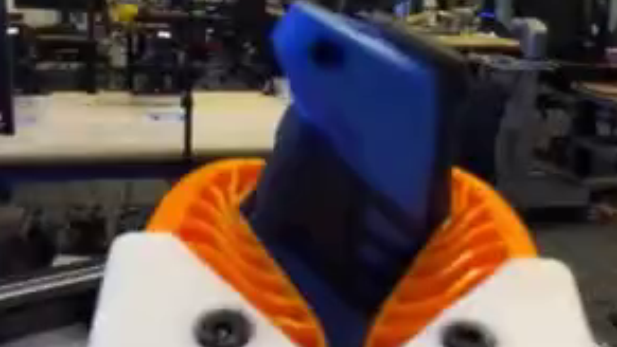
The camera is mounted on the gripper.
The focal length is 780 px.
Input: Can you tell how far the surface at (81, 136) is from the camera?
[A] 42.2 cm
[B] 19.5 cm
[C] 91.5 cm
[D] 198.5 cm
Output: D
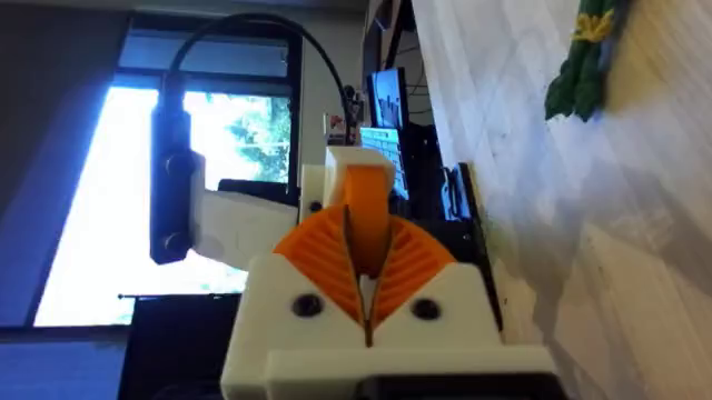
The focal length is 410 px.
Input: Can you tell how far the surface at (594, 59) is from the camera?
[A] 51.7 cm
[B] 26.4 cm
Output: B
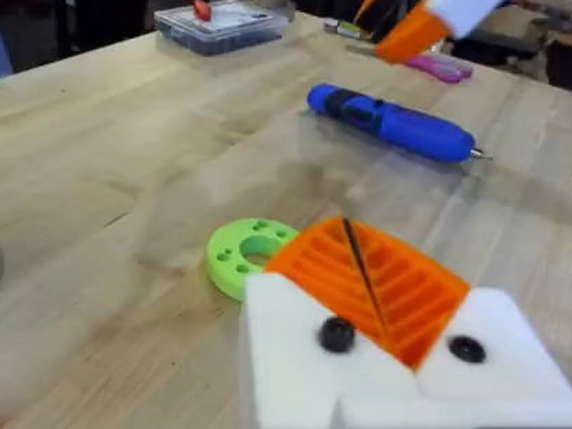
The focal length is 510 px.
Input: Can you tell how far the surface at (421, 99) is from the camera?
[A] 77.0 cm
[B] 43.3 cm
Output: A
